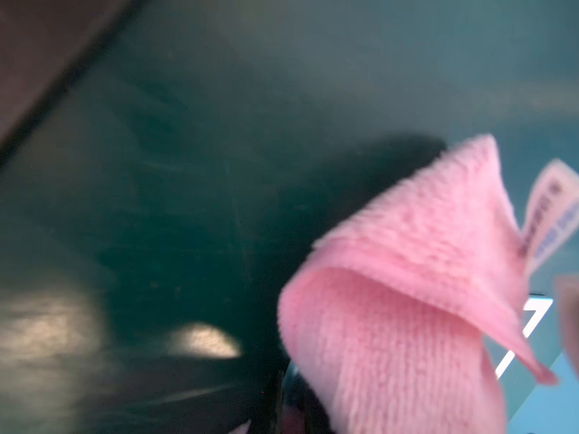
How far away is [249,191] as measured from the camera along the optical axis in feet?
0.216

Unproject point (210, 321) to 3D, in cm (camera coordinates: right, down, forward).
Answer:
(-2.5, 3.1, 7.6)

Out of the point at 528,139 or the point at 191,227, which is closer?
the point at 191,227

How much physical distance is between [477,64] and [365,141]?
0.048 metres

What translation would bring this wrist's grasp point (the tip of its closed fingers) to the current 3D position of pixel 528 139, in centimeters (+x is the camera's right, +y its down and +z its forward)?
(10.8, -8.5, 1.5)

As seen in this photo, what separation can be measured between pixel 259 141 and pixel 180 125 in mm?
18

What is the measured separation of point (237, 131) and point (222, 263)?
0.034 m

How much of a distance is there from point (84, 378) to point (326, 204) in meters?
0.082

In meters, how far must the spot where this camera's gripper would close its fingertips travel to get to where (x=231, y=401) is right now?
0.031

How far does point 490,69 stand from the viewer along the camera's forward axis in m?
0.083

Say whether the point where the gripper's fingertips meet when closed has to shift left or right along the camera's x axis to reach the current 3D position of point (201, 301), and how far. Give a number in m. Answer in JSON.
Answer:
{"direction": "left", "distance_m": 0.029}

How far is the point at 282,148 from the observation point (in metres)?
0.065

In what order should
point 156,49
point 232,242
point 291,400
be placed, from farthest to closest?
1. point 291,400
2. point 232,242
3. point 156,49

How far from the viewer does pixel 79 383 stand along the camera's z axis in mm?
66

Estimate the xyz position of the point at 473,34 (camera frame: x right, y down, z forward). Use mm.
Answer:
(57, -53, 74)

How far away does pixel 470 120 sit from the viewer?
0.289 feet

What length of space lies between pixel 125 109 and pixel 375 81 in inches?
2.41

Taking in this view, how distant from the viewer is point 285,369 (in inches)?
3.98

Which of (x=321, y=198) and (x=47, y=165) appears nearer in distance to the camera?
(x=47, y=165)

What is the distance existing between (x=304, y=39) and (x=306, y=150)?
0.024 m

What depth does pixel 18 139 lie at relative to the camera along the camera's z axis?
45mm

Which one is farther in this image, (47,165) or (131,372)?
(131,372)

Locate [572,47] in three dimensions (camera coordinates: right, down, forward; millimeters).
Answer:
(115, -65, 96)

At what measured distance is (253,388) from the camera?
0.098 metres

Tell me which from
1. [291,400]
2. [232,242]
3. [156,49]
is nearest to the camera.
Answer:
[156,49]

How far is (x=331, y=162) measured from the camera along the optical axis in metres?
0.072
